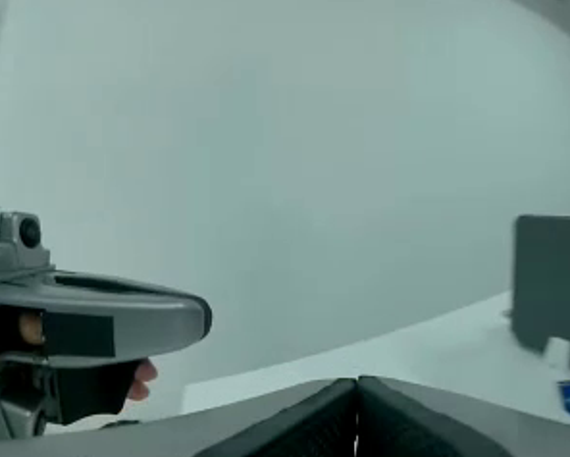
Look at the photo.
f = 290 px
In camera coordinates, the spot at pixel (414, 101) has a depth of 1.3 m.
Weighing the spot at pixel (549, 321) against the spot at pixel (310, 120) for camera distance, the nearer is the spot at pixel (549, 321).
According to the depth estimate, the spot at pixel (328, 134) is 1.2 m from the camera.
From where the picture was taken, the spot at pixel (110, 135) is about 1.0 m away.
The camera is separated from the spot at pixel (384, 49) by 1.2 m.
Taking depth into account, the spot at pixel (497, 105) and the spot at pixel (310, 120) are 1.2 m apart.
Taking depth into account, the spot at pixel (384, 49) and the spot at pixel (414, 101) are 0.3 m apart.
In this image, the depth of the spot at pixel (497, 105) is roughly 1.4 m.
